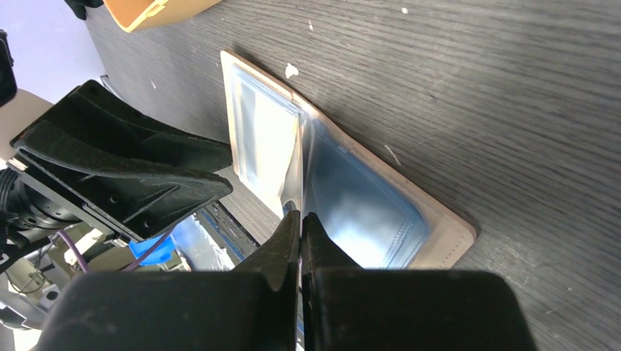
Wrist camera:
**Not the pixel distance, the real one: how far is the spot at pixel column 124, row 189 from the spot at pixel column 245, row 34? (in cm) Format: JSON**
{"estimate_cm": 13.5}

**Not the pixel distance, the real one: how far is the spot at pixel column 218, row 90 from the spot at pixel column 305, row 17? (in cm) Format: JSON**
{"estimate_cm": 11.7}

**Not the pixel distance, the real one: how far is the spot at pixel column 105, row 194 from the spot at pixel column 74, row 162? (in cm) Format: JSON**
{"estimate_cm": 3.2}

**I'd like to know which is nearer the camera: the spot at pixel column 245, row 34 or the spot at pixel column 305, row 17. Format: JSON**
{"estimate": "spot at pixel column 305, row 17"}

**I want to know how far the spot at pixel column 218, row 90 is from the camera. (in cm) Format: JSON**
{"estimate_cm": 22.6}

